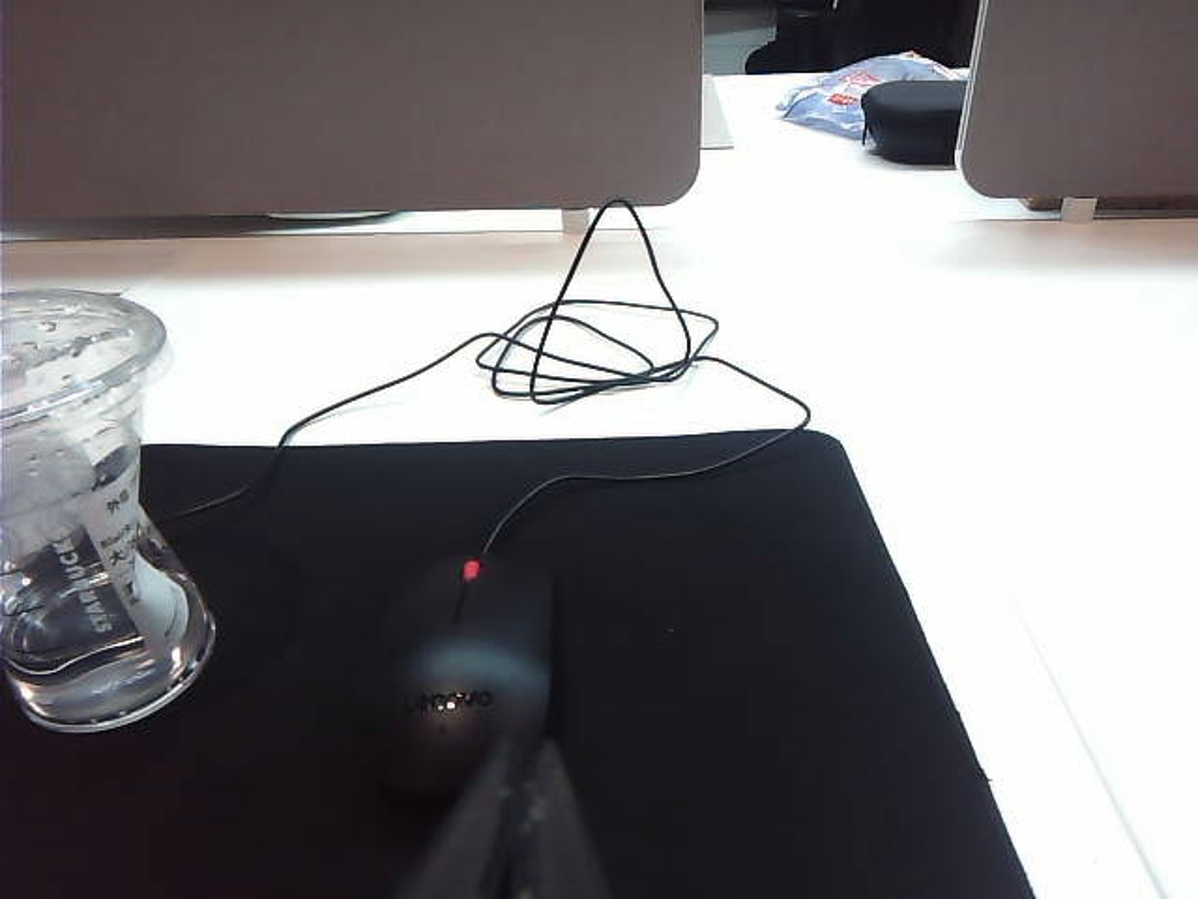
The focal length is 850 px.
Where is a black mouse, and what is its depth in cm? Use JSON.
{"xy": [459, 665], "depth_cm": 25.3}
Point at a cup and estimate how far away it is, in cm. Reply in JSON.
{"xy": [105, 622], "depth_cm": 26.0}
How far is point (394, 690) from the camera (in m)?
0.25
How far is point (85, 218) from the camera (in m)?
0.72
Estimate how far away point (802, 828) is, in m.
0.24
